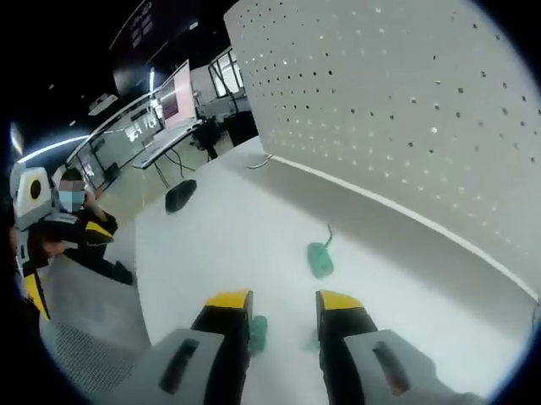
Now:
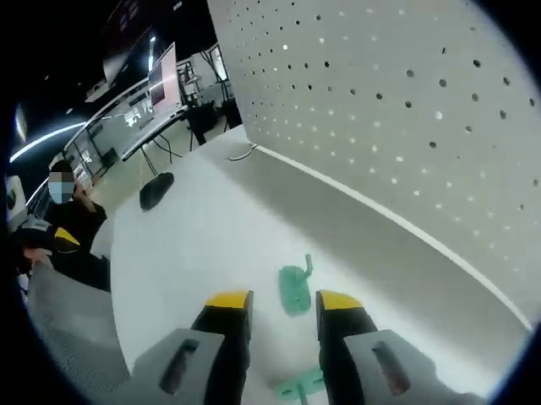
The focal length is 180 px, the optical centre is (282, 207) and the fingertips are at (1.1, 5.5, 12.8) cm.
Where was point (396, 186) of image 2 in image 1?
[395, 181]
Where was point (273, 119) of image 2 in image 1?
[287, 131]
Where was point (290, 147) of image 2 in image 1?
[303, 155]
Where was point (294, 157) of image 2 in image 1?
[307, 164]
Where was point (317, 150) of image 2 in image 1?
[327, 157]
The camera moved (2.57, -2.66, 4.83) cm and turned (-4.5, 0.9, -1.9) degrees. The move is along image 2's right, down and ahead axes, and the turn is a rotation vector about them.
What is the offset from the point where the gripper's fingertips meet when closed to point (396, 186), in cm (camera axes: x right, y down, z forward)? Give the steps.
Same point in image 1: (395, 181)
Lens distortion: too large to triangulate
Estimated depth ~ 14.9 cm
Right of the camera ~ 11.2 cm
Down from the camera ~ -2.0 cm
Offset = (right, down, depth) - fingertips = (11.2, -2.0, 14.9) - (1.1, 5.5, 12.8) = (10.1, -7.5, 2.1) cm
Would the fingertips close on that exact spot? no
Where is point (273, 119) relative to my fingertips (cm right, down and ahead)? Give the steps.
Same point in image 1: (287, 131)
Lens distortion: too large to triangulate
Estimated depth ~ 24.0 cm
Right of the camera ~ -1.3 cm
Down from the camera ~ -12.9 cm
Offset = (right, down, depth) - fingertips = (-1.3, -12.9, 24.0) - (1.1, 5.5, 12.8) = (-2.4, -18.4, 11.2) cm
Would the fingertips close on that exact spot? no
